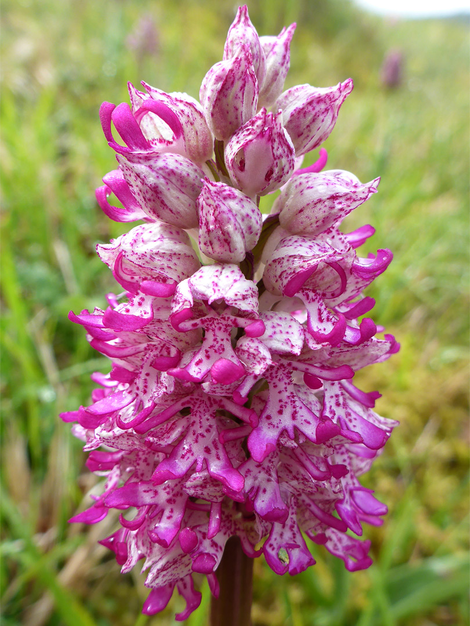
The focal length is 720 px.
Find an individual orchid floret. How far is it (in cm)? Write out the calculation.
Location: (157, 126)
Edge pixels: (100, 116), (211, 134)
Apparent size = √((211 − 100)² + (134 − 116)²) = 112 px
Physical size ≈ 1.4 cm
Depth = focal length × physical size ÷ apparent size = 720 × 1.4 ÷ 112 = 9.0 cm
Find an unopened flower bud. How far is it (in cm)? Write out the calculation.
Location: (321, 200)
Edge pixels: (279, 214), (378, 179)
Apparent size = √((378 − 279)² + (214 − 179)²) = 105 px
Physical size ≈ 1.3 cm
Depth = focal length × physical size ÷ apparent size = 720 × 1.3 ÷ 105 = 8.9 cm
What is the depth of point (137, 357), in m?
0.092
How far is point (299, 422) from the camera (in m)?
0.086
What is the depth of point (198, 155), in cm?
9.3
